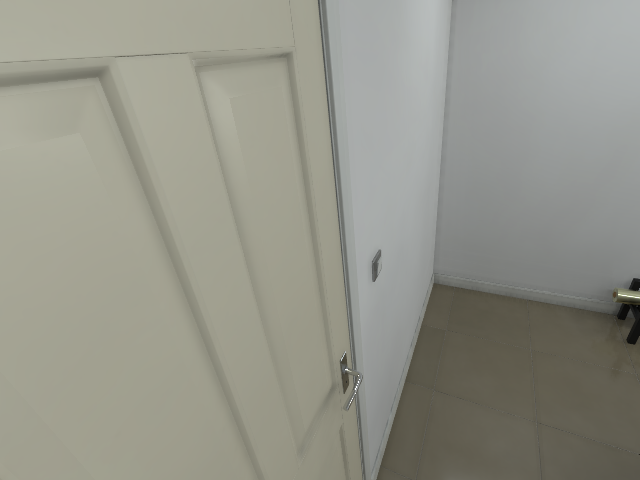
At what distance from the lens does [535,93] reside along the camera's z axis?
6.408ft

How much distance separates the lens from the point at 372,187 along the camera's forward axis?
100.8 cm

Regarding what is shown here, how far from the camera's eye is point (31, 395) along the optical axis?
272 mm

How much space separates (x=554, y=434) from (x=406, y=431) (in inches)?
29.86

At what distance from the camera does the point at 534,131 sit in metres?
2.046

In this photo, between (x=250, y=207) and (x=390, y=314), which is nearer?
(x=250, y=207)

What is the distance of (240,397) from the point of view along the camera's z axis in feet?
1.742

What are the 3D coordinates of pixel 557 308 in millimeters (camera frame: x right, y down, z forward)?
(1806, 521, 2469)

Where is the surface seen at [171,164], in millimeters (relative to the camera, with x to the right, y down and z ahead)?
(-165, -84, 360)

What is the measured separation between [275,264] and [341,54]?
0.450 m

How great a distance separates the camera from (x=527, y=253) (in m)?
2.428

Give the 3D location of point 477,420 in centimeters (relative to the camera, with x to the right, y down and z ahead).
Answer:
(87.9, 100.7, 181.1)

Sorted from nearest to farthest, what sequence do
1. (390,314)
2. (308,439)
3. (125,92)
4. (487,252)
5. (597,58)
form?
(125,92)
(308,439)
(390,314)
(597,58)
(487,252)

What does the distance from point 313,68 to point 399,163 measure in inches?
29.45

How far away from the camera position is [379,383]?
1.464m

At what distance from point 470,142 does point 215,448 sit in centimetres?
233.2

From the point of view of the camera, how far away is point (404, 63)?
115.7cm

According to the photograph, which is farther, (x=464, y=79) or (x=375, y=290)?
(x=464, y=79)

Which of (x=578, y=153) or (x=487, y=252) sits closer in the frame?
(x=578, y=153)

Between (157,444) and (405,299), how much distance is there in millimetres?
1550

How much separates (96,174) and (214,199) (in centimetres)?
14.5

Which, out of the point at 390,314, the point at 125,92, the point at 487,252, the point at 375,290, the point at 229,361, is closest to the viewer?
the point at 125,92

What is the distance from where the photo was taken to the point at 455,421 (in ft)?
5.969
